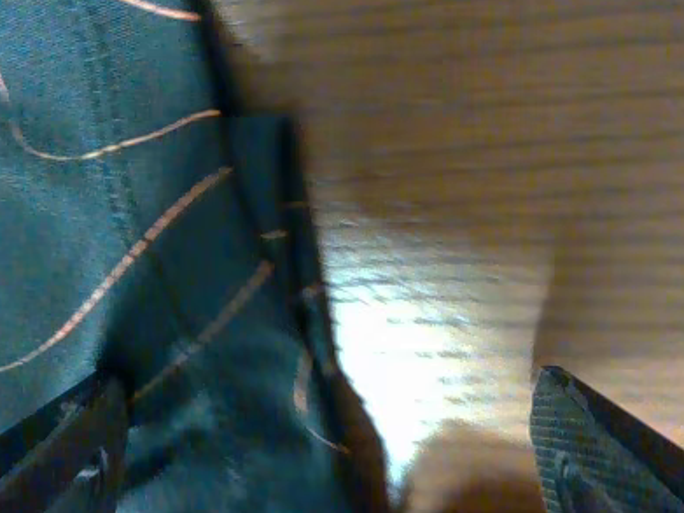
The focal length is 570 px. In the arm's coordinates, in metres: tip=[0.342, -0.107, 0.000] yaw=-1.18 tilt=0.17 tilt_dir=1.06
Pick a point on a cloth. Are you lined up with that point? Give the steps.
Cloth: at (41, 223)
Spot straight below the gripper: (329, 383)
Gap right in the picture ≈ -0.051 m
Gap up in the picture ≈ 0.029 m
Picture right, in the arm's axes = (cos(yaw), sin(yaw)) = (cos(-1.18), sin(-1.18)) = (0.381, -0.925)
Picture up, in the arm's axes = (-sin(yaw), cos(yaw)) = (0.925, 0.381)
Move = gap right × picture right + gap up × picture up = -0.051 × (0.381, -0.925) + 0.029 × (0.925, 0.381) = (0.007, 0.058) m
New position = tip + move = (0.342, -0.107) + (0.007, 0.058) = (0.349, -0.049) m
Length of the move = √(0.007² + 0.058²) = 0.058 m
Lined up (within 0.02 m)? 0.058 ≥ 0.02, so no
